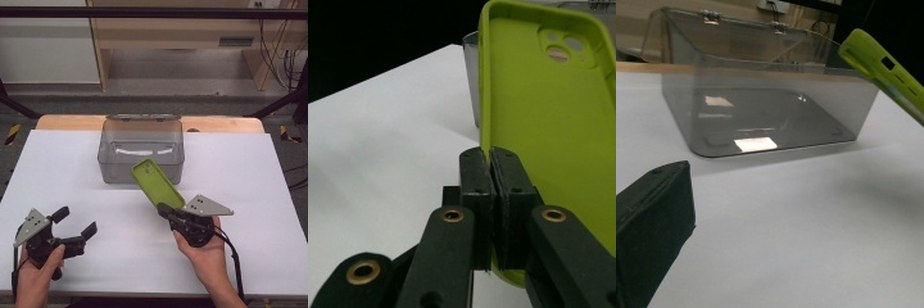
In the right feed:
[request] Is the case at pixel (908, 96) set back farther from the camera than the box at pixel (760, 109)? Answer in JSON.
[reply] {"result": false}
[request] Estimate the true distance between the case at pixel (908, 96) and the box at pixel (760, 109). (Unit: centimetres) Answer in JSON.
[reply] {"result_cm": 12.8}
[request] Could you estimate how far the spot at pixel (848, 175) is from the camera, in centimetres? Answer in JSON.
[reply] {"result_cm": 29.9}
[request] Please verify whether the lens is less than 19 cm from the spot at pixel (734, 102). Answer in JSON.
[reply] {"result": false}
